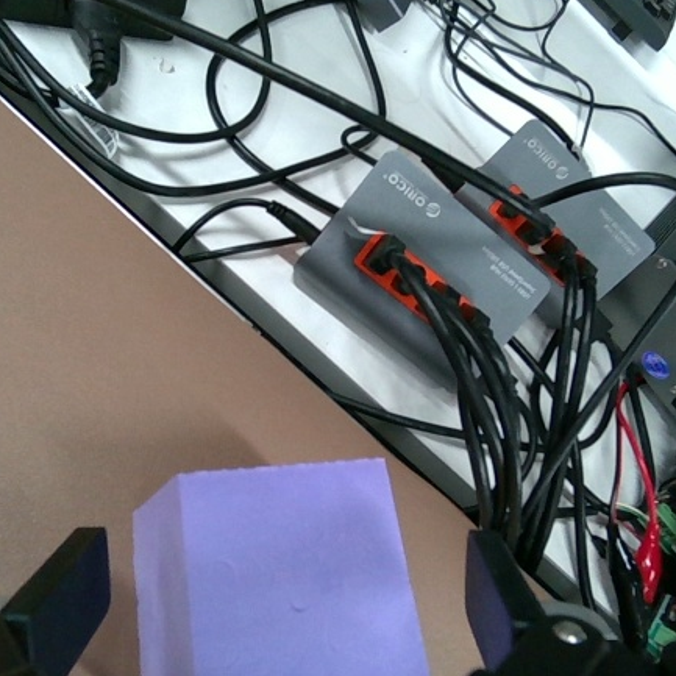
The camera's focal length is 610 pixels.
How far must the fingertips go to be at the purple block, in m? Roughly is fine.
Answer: 0.02 meters.
